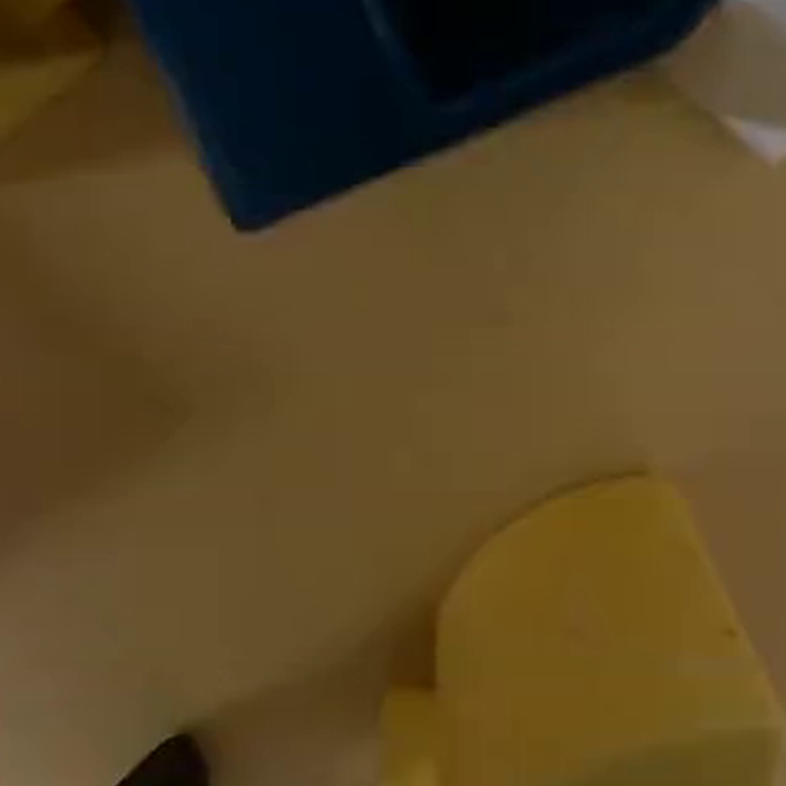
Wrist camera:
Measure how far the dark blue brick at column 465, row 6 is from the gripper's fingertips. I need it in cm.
Estimated at 7.7 centimeters.
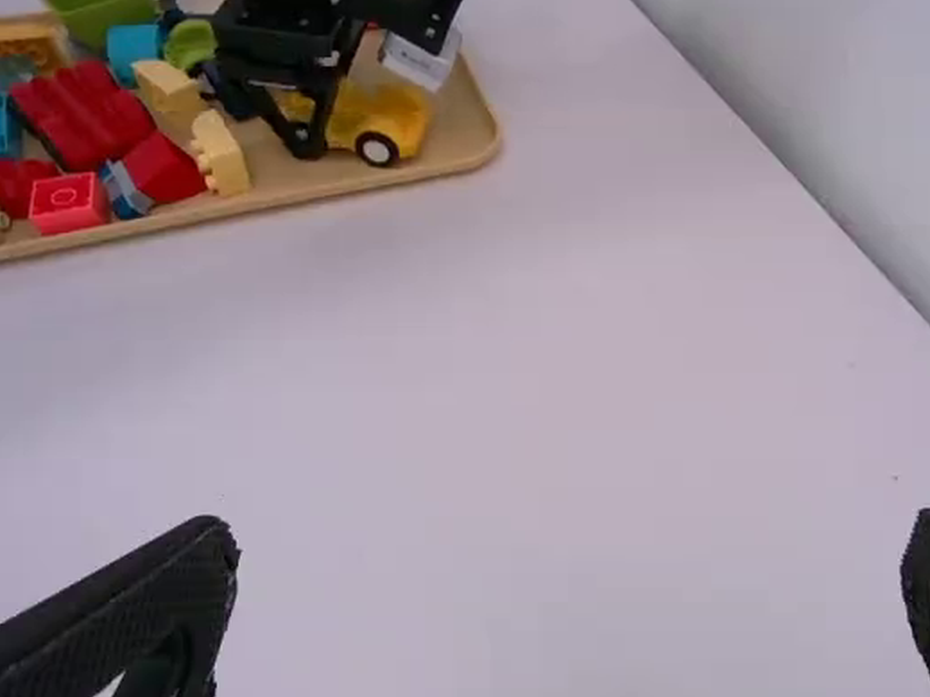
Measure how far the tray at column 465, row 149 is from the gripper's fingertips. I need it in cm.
Estimated at 42.0 centimeters.
